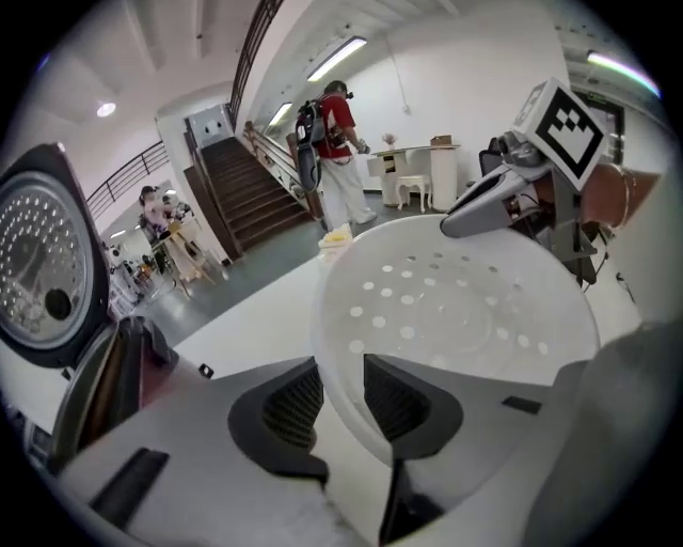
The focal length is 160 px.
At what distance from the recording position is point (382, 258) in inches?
6.14

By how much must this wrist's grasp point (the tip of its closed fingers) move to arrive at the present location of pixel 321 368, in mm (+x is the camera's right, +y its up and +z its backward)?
(-20, -5, 19)

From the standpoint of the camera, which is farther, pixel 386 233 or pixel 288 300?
pixel 288 300

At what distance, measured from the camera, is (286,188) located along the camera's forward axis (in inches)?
101.95

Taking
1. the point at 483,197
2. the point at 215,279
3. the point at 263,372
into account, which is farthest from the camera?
the point at 215,279

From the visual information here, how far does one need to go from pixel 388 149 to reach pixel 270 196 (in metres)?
2.05

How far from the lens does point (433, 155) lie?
51.81 inches

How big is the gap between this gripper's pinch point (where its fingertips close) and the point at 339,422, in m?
0.14

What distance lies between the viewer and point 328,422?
0.15 m

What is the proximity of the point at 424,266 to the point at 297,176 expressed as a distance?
2662 mm

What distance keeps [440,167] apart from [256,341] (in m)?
2.02

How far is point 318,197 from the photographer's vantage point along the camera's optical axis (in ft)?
7.46

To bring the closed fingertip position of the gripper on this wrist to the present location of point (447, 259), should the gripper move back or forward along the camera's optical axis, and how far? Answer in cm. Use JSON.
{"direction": "forward", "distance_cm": 4.6}

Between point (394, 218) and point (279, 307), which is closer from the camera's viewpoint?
point (279, 307)

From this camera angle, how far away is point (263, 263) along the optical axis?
5.769 ft

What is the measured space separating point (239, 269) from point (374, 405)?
211.4cm

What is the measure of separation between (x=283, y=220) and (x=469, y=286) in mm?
2587

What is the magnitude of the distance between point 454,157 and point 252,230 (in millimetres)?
2720

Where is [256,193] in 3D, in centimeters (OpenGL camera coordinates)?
(-152.4, 142.9, -249.8)

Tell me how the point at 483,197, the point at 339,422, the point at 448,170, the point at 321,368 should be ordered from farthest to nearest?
1. the point at 448,170
2. the point at 339,422
3. the point at 483,197
4. the point at 321,368

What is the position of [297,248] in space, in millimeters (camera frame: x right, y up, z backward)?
(-530, 300, -1851)

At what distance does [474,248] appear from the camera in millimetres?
145

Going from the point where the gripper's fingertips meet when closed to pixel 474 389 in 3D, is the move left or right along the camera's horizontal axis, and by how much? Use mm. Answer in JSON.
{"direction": "right", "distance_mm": 46}

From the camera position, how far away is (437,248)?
0.515 feet

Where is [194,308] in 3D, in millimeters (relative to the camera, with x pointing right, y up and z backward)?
(-1664, -393, -1415)

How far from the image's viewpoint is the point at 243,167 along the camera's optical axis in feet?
9.09

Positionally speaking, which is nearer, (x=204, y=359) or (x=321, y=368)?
(x=321, y=368)
